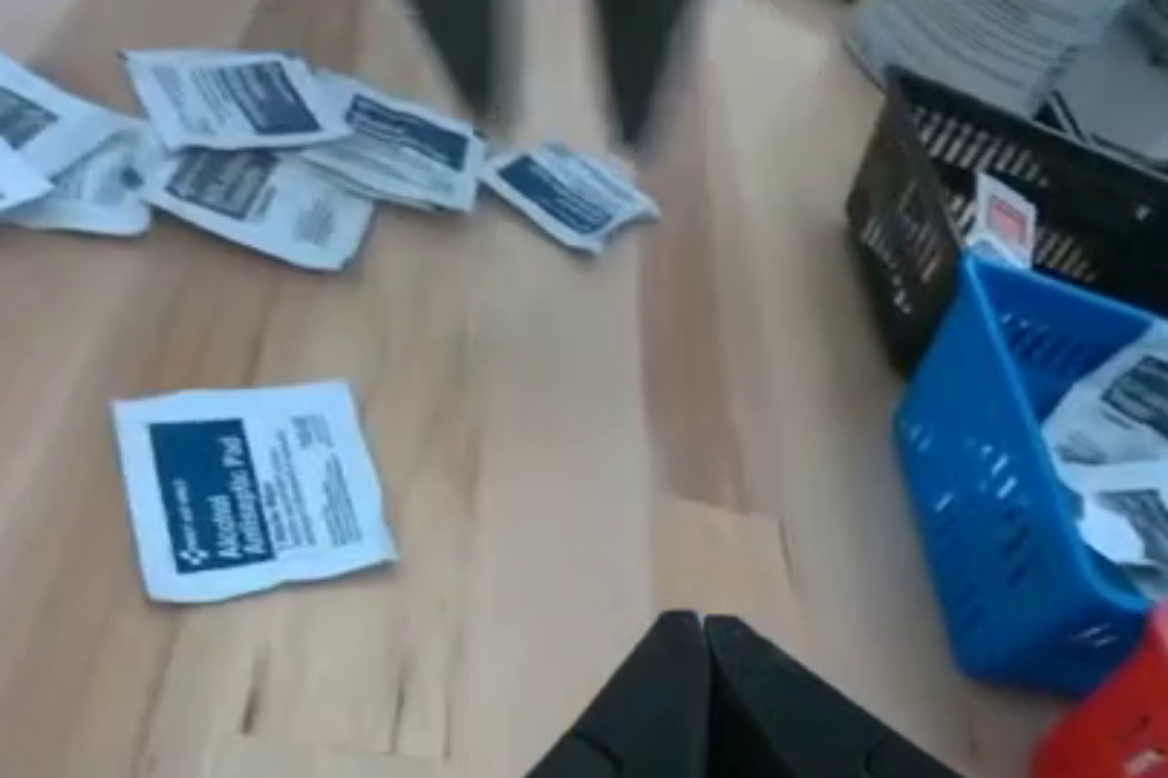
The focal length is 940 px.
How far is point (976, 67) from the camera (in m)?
0.427
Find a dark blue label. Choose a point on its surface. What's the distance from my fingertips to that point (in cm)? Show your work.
Where the fingertips would meet: at (702, 649), depth ≈ 10.9 cm
Dark blue label: at (211, 505), depth ≈ 19.1 cm
Forward = object depth - fingertip depth = 19.1 - 10.9 = 8.2 cm
Right of the fingertips ≈ -9.2 cm
Down from the fingertips ≈ -1.5 cm
Total distance = sqrt(forward^2 + right^2 + down^2) = sqrt(8.2^2 + (-9.2)^2 + (-1.5)^2) = 12.4 cm
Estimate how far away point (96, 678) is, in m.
0.163
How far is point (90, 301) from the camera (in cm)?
20.9
